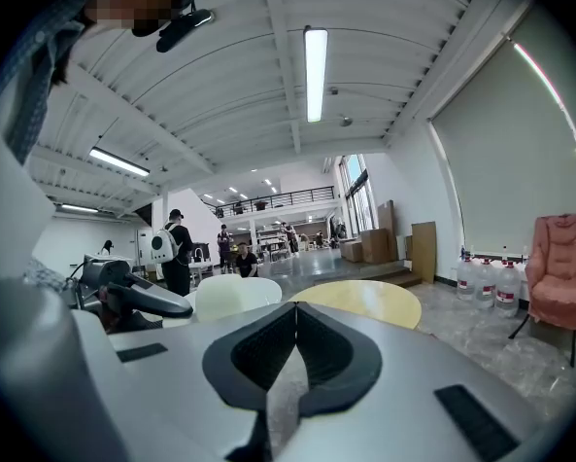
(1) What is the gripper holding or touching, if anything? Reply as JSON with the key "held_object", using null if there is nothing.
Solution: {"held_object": null}
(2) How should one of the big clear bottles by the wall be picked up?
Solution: Grip it firmly near the neck and keep it upright, supporting the base in case it is full.
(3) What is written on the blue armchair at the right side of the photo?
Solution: The armchair on the right is pinkish red, not blue, and no writing can be seen on it.
(4) From the camera, how far is the table at (364, 302)? Answer in metres. Roughly is fine. Leave out the unit.
Solution: 0.5
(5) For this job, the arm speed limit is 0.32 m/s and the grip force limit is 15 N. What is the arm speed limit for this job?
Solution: The arm speed limit is 0.32 m/s.
(6) I'm wondering how far the spot at pixel (402, 200) is from the table at (364, 302). Answer in metres. Roughly is fine. Leave out the unit.
Solution: 2.7
